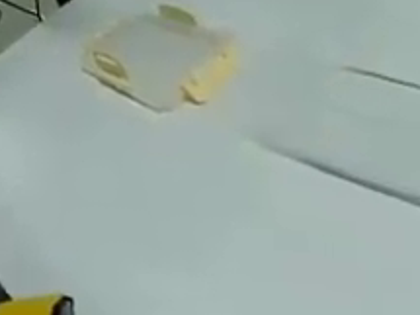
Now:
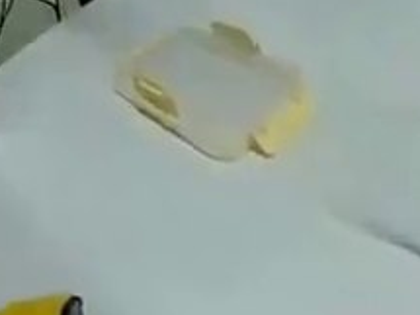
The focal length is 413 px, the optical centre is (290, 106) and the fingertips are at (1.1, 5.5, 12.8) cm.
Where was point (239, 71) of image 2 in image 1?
[179, 40]
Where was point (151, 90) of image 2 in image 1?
[106, 61]
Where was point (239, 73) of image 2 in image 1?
[179, 42]
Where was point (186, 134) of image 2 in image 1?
[134, 93]
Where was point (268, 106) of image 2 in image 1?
[199, 63]
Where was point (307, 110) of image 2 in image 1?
[234, 63]
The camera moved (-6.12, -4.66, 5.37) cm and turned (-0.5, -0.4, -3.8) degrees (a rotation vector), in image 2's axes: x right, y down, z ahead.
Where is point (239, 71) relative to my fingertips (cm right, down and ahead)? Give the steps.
Same point in image 1: (179, 40)
Lens distortion: small
With the camera's turn undone = (179, 40) rotated by (0.5, 0.4, 3.8) degrees = (187, 29)
Shift in x = 187 - 239 = -52 px
Pixels from centre = 187 - 290 = -103 px
Depth = (focal length · move right - pixels from centre · move ahead) / shift = (413 · (-6.12) - (-103) · 5.37) / (-52) = (-2527.56 - (-553.11)) / (-52) = -1974.45 / (-52) = 38.0 cm
Right of the camera = (x - centre x) · depth / focal length = (239 - 290) · 38.0 / 413 = -4.7 cm
Down from the camera = (y - centre y) · depth / focal length = (71 - 106) · 38.0 / 413 = -3.2 cm
From the fingertips = (right, down, depth) - fingertips = (-4.7, -3.2, 38.0) - (1.1, 5.5, 12.8) = (-5.8, -8.7, 25.2) cm
Would closing now pinch that exact spot? no
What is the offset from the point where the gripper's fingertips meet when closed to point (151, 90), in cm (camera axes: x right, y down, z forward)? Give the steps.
Same point in image 1: (106, 61)
Lens distortion: too large to triangulate
Depth by eye ≈ 32.3 cm
Right of the camera ≈ -11.4 cm
Down from the camera ≈ -1.3 cm
From the fingertips = (right, down, depth) - fingertips = (-11.4, -1.3, 32.3) - (1.1, 5.5, 12.8) = (-12.5, -6.8, 19.5) cm
Would closing now pinch that exact spot? no
